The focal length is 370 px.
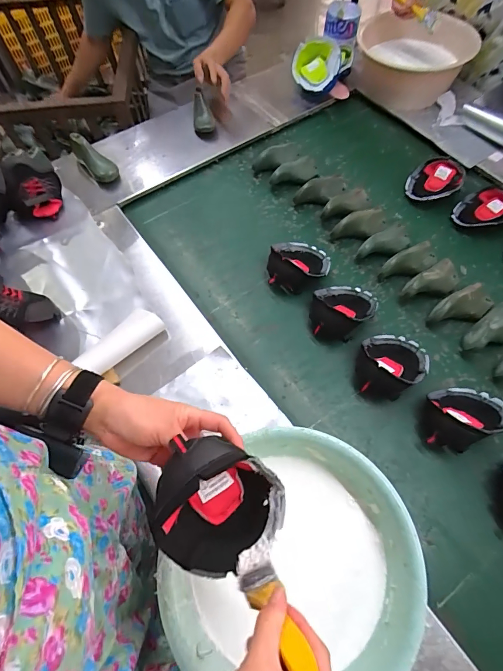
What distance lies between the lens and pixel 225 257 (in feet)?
2.72

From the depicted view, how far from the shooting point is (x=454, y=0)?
1.00 metres

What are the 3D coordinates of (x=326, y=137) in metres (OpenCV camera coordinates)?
(0.209, -0.554, 1.034)

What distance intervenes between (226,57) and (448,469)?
1286mm

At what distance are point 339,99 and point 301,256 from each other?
0.59 meters

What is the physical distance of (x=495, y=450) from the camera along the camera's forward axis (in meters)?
0.62

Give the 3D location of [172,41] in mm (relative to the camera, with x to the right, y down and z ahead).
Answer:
(-241, -900, 1128)

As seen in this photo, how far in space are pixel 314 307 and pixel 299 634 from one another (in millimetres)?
527

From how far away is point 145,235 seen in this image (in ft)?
2.81

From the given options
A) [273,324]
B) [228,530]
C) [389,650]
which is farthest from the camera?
[273,324]

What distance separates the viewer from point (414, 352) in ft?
2.26

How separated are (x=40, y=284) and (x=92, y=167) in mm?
338

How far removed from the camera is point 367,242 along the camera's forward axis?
2.606 feet

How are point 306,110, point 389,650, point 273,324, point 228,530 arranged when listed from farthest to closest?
point 306,110
point 273,324
point 389,650
point 228,530

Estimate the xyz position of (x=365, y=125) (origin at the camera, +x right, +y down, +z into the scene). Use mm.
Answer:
(319, -587, 1032)

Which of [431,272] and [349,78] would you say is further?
[349,78]

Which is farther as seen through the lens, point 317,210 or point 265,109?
point 265,109

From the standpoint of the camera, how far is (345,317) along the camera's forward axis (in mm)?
685

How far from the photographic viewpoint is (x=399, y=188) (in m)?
0.92

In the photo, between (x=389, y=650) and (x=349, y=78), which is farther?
(x=349, y=78)

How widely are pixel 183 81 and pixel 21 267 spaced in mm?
800

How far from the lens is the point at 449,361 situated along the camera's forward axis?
27.61 inches

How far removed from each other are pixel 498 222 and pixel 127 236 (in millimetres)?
831
